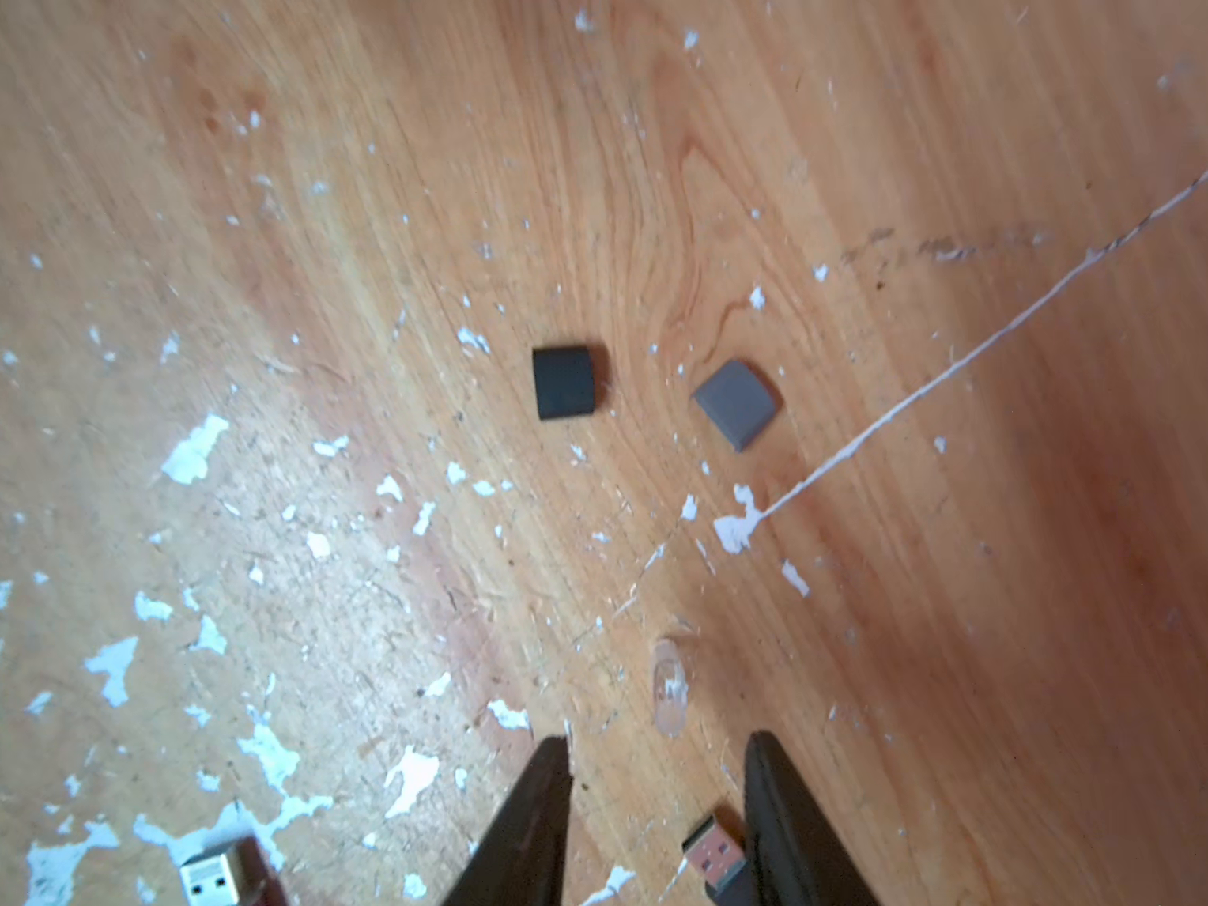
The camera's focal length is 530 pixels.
true width of the little black cap at pixel [565, 381] (centimetres):
1.6
the little black cap at pixel [565, 381] distance from lens (centimetres):
13.4
camera-to-grey cap at pixel [738, 402] distance (centimetres):
13.9
depth reading for the dark grey plastic USB stick (centimetres):
14.3
